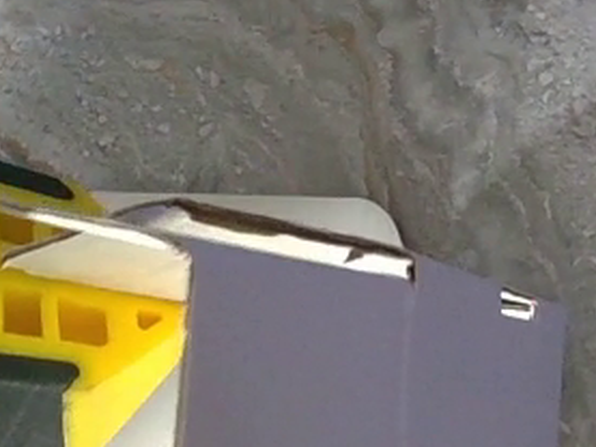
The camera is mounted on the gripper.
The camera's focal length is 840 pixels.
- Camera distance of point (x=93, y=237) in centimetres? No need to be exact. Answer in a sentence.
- Relative to the camera, point (x=93, y=237) sits at a depth of 15 cm.
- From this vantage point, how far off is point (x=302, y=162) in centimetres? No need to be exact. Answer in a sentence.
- As far as I can tell, point (x=302, y=162) is 28 cm from the camera.
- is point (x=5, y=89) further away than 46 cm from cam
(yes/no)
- No.
